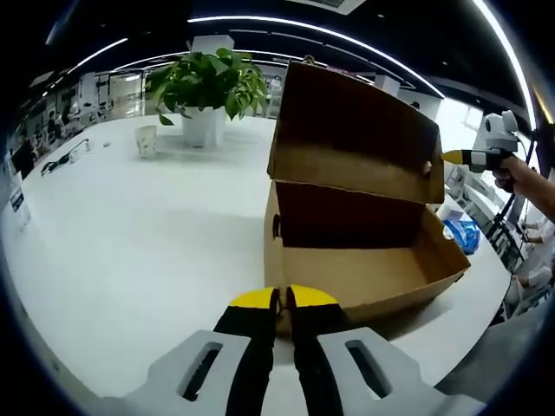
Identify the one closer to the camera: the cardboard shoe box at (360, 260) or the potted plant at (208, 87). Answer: The cardboard shoe box is nearer.
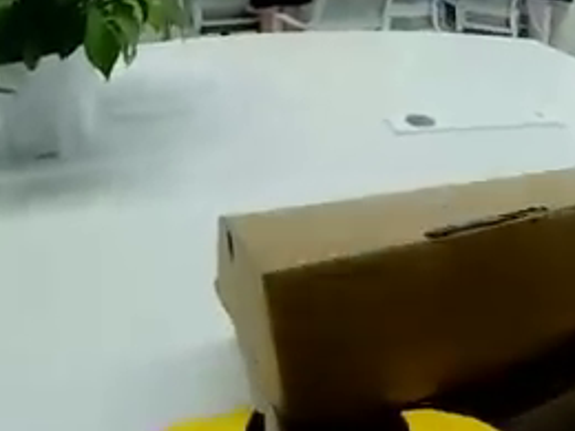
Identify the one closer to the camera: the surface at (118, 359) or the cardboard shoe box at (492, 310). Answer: The cardboard shoe box at (492, 310) is nearer.
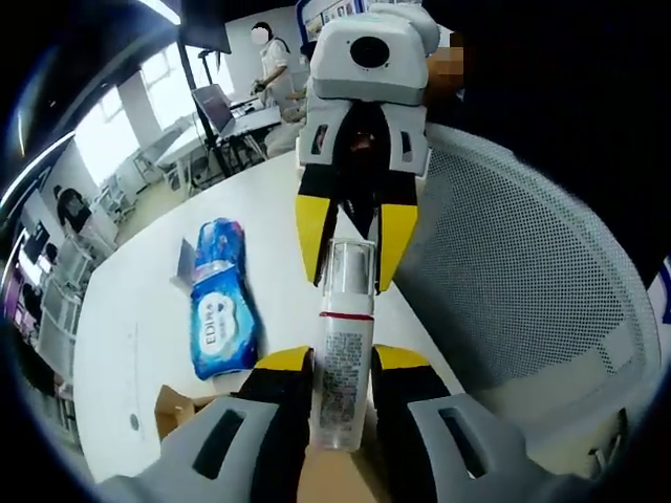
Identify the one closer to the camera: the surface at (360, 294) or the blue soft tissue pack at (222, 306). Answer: The surface at (360, 294) is nearer.
